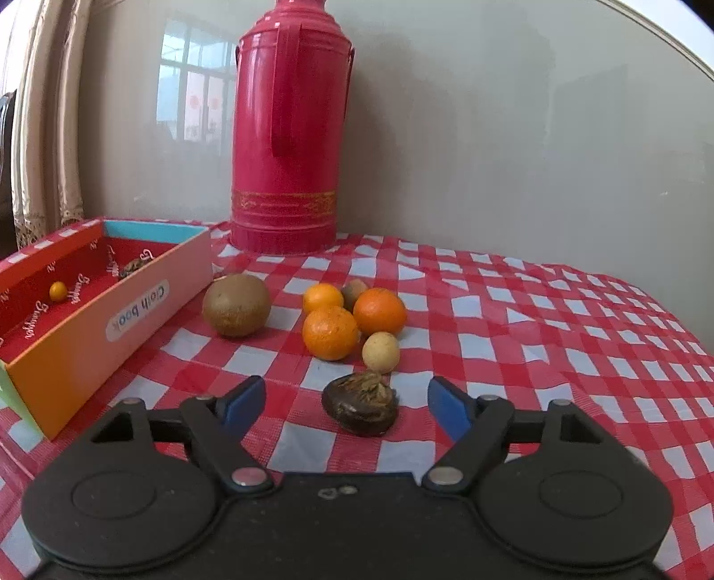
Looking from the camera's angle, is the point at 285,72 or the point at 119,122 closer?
the point at 285,72

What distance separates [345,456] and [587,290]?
0.437 meters

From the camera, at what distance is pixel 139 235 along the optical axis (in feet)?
1.035

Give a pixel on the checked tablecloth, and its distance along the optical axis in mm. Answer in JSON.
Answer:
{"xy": [536, 321], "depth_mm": 283}

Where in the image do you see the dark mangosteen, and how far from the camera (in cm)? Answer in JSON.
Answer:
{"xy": [360, 405], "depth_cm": 16.7}

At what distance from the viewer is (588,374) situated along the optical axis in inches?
9.00

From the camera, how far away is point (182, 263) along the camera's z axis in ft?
0.846

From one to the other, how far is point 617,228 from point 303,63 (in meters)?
0.563

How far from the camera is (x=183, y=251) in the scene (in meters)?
0.257

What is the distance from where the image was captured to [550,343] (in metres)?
0.263

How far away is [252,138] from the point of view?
1.134 ft

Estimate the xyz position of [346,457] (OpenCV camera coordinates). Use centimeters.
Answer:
(-0.1, 8.1, 16.0)

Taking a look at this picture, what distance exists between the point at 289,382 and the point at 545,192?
484 millimetres

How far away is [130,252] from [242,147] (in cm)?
18.3

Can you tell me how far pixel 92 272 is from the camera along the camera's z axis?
0.997 feet

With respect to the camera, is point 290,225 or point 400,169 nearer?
point 290,225

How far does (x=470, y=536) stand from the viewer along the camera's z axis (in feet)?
0.133

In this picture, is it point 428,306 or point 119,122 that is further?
point 119,122

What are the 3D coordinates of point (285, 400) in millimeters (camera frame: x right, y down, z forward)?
(-38, 59, 193)
